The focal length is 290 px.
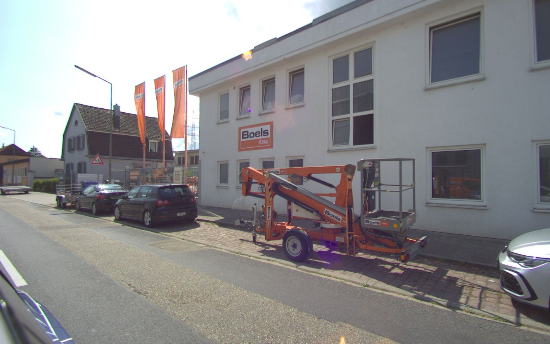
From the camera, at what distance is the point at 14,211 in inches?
483

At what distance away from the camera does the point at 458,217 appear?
6.68 m

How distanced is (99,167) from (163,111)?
19322mm

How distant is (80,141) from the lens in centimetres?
3366

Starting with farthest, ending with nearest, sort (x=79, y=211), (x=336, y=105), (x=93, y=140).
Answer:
(x=93, y=140)
(x=79, y=211)
(x=336, y=105)

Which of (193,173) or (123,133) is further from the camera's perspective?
(123,133)

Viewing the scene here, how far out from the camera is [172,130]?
16752 mm

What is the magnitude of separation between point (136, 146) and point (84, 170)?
20.6ft

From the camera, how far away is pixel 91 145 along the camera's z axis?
31.8m

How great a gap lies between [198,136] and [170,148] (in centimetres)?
2761

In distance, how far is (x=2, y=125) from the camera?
40.7m

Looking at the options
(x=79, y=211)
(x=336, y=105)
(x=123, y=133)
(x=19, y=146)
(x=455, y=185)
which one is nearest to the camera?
(x=455, y=185)

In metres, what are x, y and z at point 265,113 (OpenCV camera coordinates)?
(-0.21, -2.14, 11.03)

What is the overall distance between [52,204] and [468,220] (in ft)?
65.0

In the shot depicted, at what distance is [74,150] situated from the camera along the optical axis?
1364 inches

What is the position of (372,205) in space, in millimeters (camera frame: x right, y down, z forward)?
(1826, 604, 5120)

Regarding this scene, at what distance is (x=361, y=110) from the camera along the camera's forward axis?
8.39 meters

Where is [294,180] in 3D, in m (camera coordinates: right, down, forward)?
(0.51, 0.20, 6.30)

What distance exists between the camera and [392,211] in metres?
5.43

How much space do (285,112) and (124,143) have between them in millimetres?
30578

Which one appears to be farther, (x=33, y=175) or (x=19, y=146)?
(x=19, y=146)

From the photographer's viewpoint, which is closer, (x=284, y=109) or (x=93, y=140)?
(x=284, y=109)

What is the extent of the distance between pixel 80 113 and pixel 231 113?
96.5 ft
